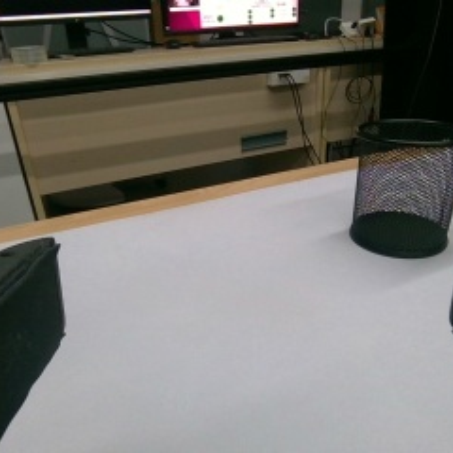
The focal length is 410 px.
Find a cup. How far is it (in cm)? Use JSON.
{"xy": [410, 187], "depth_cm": 31.5}
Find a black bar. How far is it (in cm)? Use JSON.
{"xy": [97, 85], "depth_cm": 105.5}
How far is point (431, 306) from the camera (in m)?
0.280
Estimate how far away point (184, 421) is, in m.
0.208
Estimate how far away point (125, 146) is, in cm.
146.8
